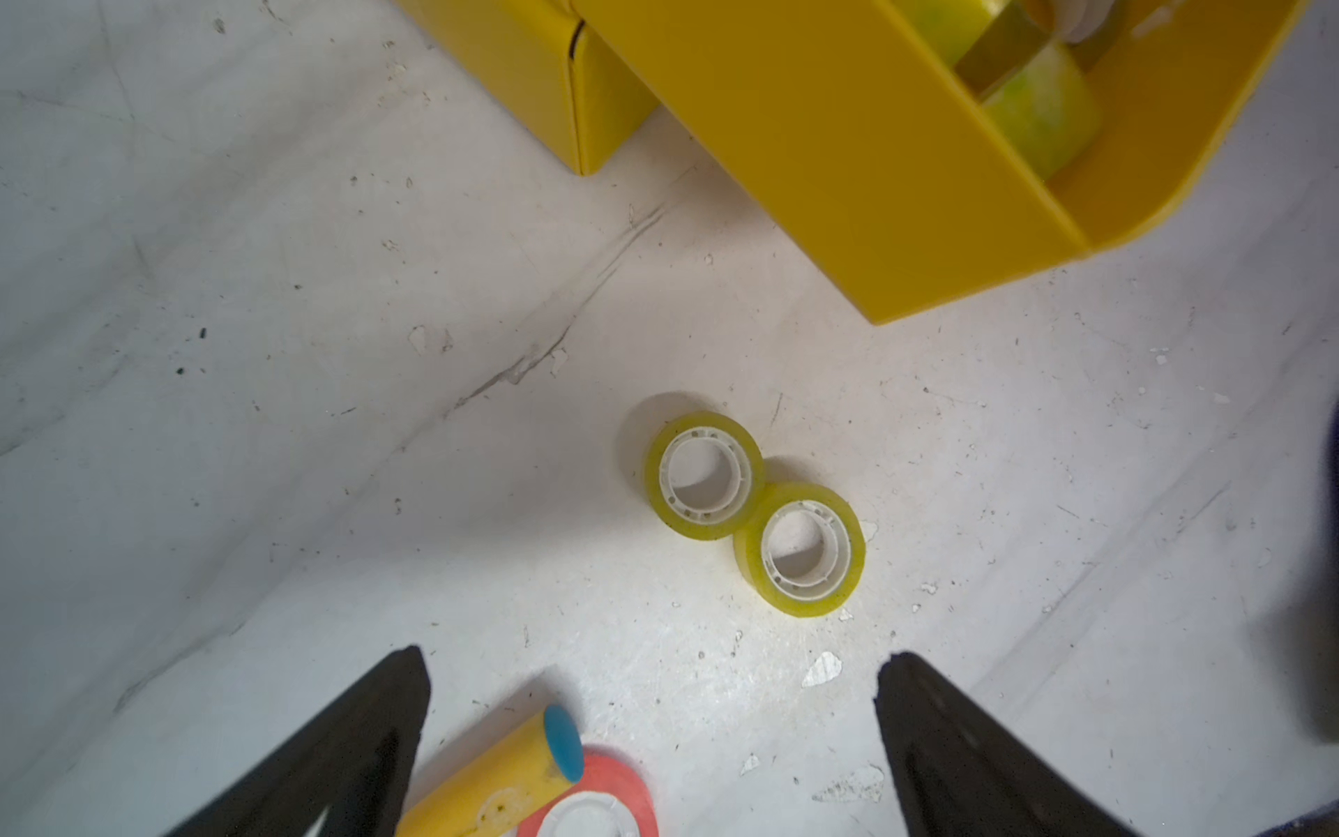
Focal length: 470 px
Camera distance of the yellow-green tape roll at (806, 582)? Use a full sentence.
From where the picture was taken, the yellow-green tape roll at (806, 582) is about 18.7 cm away.

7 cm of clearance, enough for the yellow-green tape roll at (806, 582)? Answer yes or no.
Yes

